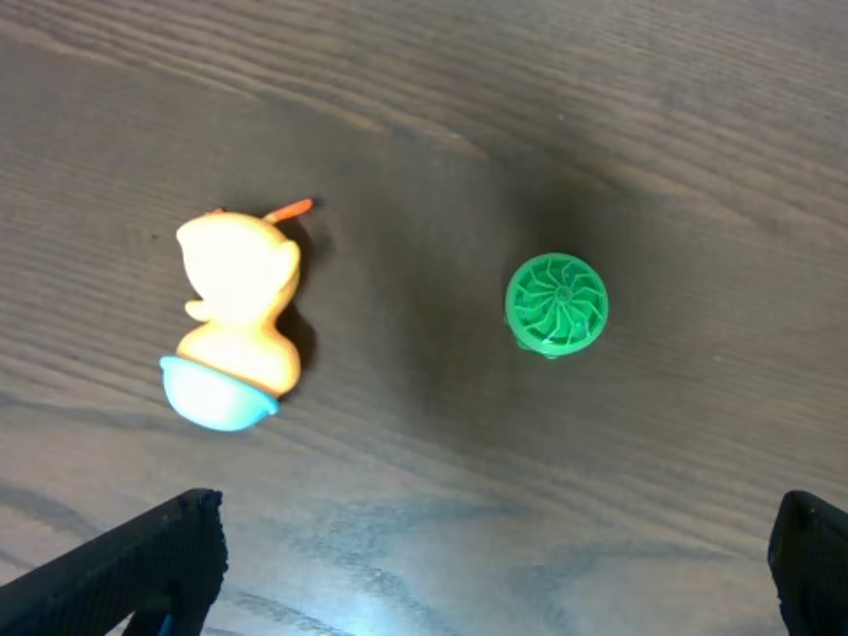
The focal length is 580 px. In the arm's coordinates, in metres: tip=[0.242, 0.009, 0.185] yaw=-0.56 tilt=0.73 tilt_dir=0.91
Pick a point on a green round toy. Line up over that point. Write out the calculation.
Green round toy: at (553, 294)
Spot straight below the gripper: (450, 491)
Offset right in the image ≈ 0.047 m
Offset up in the image ≈ 0.094 m
Image right, in the arm's axes = (cos(yaw), sin(yaw)) = (cos(-0.56), sin(-0.56)) = (0.847, -0.531)
Image up, in the arm's axes = (-sin(yaw), cos(yaw)) = (0.531, 0.847)
Move = offset right × image right + offset up × image up = 0.047 × (0.847, -0.531) + 0.094 × (0.531, 0.847) = (0.090, 0.055) m
New position = tip + move = (0.242, 0.009) + (0.090, 0.055) = (0.332, 0.064) m
Length of the move = √(0.090² + 0.055²) = 0.105 m
Lined up to begin with (within 0.02 m)? 0.105 ≥ 0.02, so no
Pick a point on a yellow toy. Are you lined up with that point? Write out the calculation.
Yellow toy: at (232, 368)
Spot straight below the gripper: (450, 491)
Offset right in the image ≈ -0.098 m
Offset up in the image ≈ 0.052 m
Image right, in the arm's axes = (cos(yaw), sin(yaw)) = (cos(-0.56), sin(-0.56)) = (0.847, -0.531)
Image up, in the arm's axes = (-sin(yaw), cos(yaw)) = (0.531, 0.847)
Move = offset right × image right + offset up × image up = -0.098 × (0.847, -0.531) + 0.052 × (0.531, 0.847) = (-0.055, 0.096) m
New position = tip + move = (0.242, 0.009) + (-0.055, 0.096) = (0.187, 0.105) m
Length of the move = √((-0.055)² + 0.096²) = 0.111 m
Lined up (within 0.02 m)? 0.111 ≥ 0.02, so no
